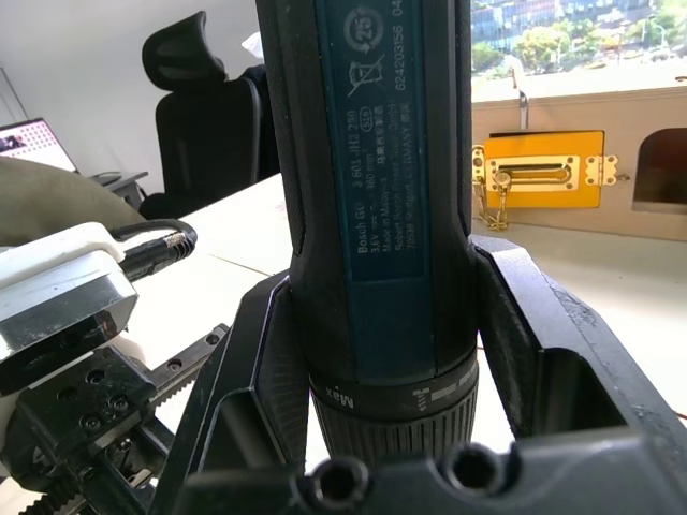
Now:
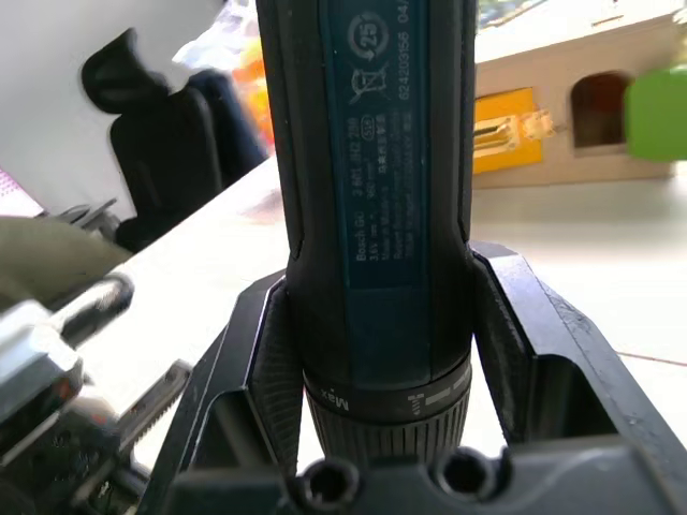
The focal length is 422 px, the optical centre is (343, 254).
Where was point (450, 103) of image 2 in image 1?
on the gripper
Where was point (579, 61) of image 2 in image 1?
[658, 113]
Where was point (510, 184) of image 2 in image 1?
[558, 224]
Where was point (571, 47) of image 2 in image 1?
[653, 98]
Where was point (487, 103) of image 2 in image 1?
[554, 139]
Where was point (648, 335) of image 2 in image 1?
out of view
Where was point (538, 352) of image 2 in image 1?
on the gripper
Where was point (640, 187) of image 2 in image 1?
out of view
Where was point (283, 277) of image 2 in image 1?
on the gripper
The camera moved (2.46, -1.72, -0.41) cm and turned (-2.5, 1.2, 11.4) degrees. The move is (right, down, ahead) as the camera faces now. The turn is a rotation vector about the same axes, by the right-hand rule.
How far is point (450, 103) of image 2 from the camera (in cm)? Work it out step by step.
Same point in image 1: it moves with the camera, so can't triangulate
Depth ≈ 6.4 cm
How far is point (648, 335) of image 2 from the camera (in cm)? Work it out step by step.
Same point in image 1: out of view, so can't triangulate
Depth ≈ 23.3 cm
